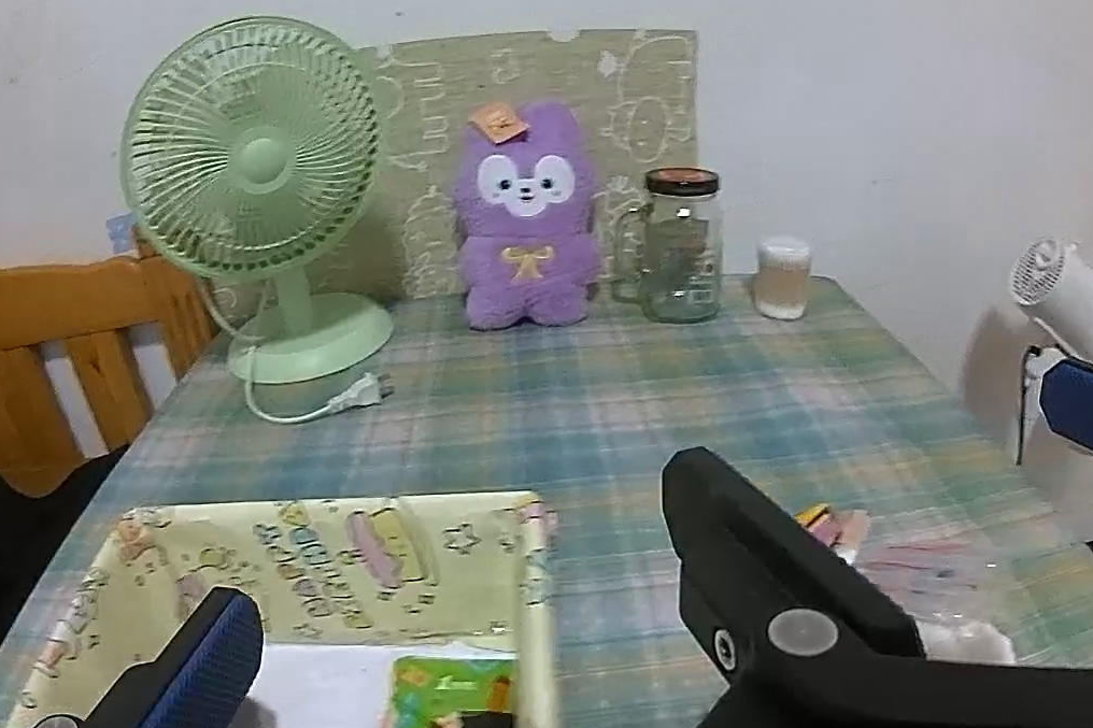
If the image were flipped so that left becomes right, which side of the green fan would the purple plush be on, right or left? Left.
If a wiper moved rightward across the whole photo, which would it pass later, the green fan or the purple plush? The purple plush.
